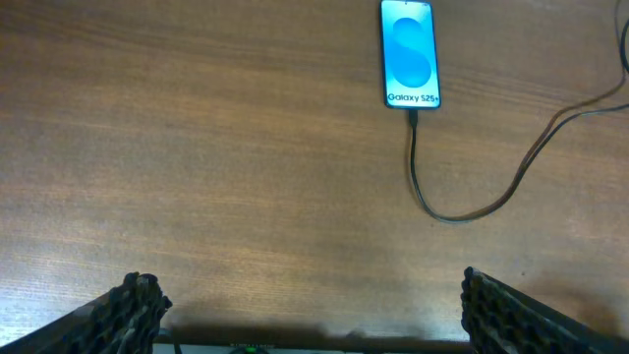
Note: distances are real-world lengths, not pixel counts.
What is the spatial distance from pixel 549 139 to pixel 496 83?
0.109m

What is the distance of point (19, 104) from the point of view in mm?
354

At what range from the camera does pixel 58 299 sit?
1.070ft

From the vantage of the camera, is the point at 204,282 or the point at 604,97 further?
the point at 604,97

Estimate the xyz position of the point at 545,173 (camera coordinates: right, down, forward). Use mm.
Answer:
(318, -6, 435)

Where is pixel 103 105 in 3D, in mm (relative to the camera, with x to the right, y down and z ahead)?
(-245, -84, 366)

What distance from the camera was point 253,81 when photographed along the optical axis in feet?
1.303

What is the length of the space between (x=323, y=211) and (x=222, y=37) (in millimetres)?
253

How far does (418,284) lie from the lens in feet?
1.253

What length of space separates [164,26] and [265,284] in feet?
1.106

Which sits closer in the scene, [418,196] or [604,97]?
[418,196]

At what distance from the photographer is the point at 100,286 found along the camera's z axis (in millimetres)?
334

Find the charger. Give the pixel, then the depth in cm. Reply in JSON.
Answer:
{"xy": [411, 158], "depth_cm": 40.8}

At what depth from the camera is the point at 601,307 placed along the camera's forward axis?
0.413 meters

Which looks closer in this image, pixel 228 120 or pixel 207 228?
pixel 207 228

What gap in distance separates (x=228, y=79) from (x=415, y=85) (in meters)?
0.240

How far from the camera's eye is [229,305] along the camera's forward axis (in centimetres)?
34.8

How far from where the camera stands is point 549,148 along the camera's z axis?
443mm
